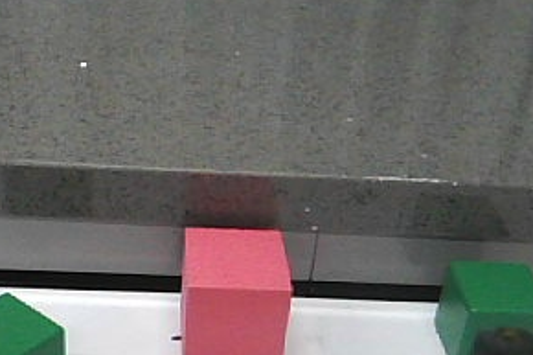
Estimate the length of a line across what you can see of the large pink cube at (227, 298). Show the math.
Physical size ≈ 6.0 cm
Opposite edges: (182, 298), (289, 298)
Size in the image = 289 - 182 = 107 px
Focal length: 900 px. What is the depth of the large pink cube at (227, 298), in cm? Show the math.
Depth = focal length * physical size / size in the image = 900 * 6.0 / 107 = 50.5 cm
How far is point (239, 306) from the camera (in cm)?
50.9
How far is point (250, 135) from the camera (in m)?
0.591
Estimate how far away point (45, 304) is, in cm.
58.1
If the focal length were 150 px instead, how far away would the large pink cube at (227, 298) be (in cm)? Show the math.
Depth = focal length * physical size / size in the image = 150 * 6.0 / 107 = 8.4 cm
